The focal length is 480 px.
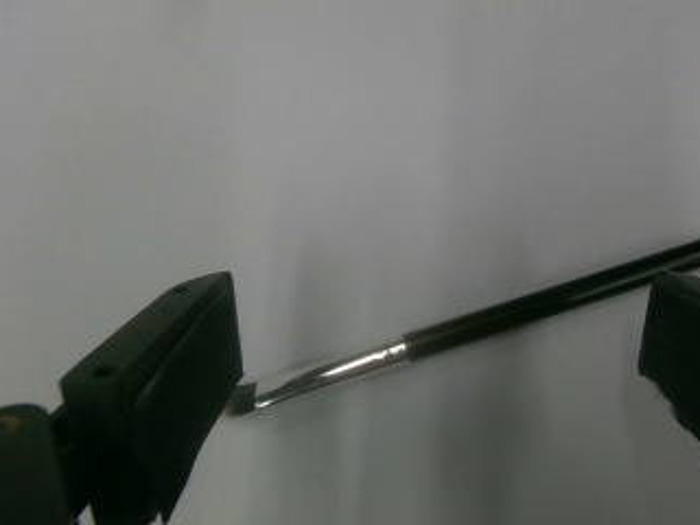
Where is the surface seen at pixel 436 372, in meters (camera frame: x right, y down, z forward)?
(0.023, 0.029, 0.123)

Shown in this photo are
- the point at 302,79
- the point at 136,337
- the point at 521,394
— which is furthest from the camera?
the point at 302,79

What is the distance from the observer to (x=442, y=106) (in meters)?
0.135

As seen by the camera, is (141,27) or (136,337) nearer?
(136,337)

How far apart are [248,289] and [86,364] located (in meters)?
0.069

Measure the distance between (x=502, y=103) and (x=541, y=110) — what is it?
11mm

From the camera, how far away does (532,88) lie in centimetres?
13.2

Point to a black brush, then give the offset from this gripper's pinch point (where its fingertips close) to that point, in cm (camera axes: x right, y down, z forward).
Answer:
(506,316), offset (2.1, 0.6, 0.9)

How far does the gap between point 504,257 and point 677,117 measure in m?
0.064

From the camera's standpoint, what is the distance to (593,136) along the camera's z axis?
0.418ft

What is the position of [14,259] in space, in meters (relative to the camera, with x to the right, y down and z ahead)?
(-0.096, -0.001, 0.145)

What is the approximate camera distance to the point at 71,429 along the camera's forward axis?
6.3 centimetres

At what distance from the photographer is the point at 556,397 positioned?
118mm

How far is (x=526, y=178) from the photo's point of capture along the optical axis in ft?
0.421

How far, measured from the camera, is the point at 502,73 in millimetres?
134

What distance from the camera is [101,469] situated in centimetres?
6.4

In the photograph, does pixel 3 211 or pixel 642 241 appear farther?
pixel 3 211

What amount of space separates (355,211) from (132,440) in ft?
0.278
